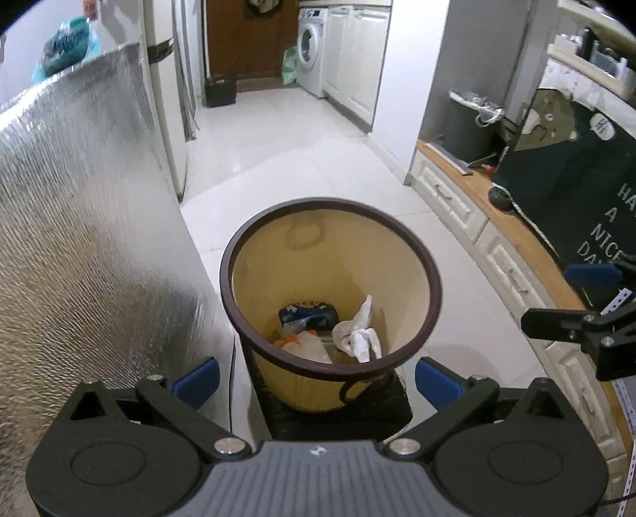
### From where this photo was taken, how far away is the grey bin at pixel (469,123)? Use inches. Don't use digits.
Thirty-seven inches.

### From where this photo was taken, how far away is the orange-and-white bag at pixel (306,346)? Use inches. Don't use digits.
Nineteen inches.

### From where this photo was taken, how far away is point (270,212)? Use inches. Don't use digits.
Fifteen inches.

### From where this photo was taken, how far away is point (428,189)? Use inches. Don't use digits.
Forty-eight inches.

